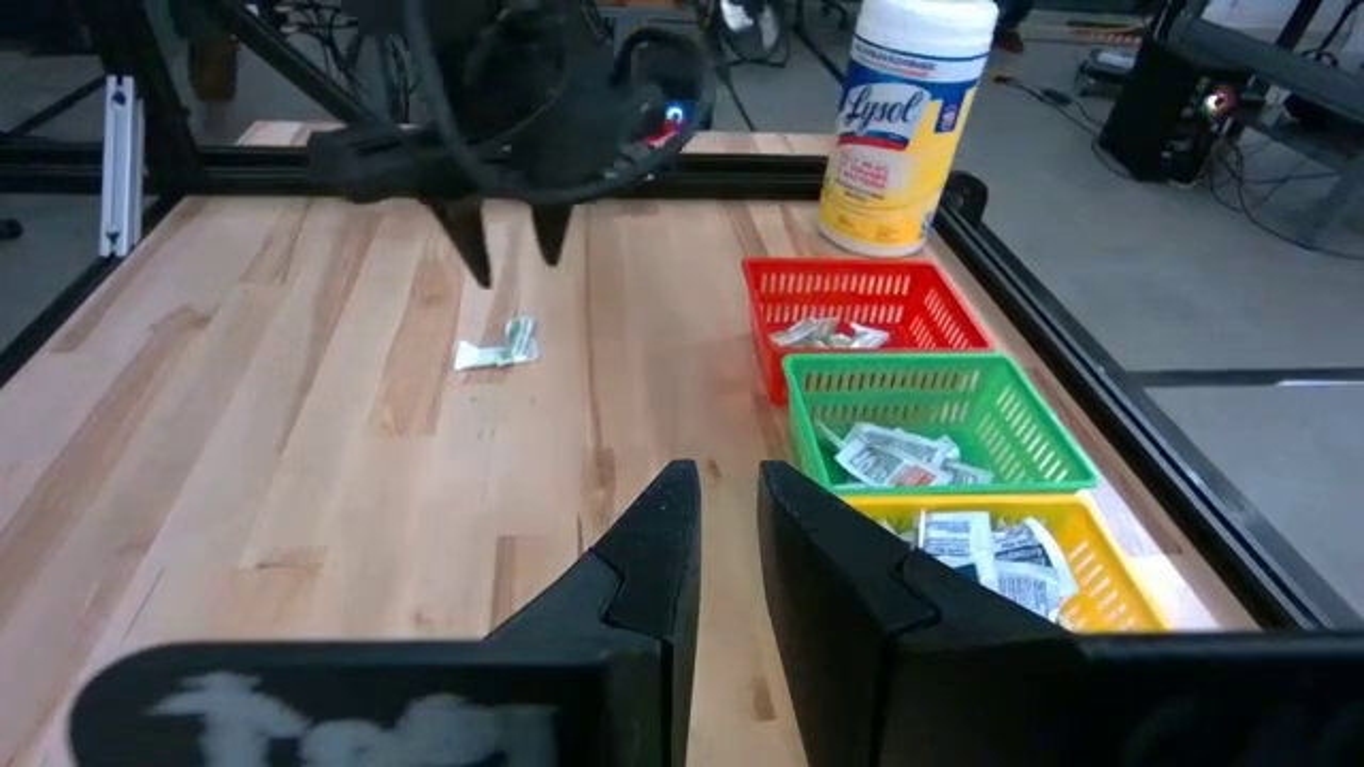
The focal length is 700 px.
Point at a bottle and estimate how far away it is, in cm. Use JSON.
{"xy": [921, 41], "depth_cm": 52.7}
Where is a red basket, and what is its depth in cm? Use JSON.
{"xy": [898, 297], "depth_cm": 54.2}
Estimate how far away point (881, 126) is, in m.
0.574
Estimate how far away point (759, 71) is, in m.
3.644
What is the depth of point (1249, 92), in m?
3.094
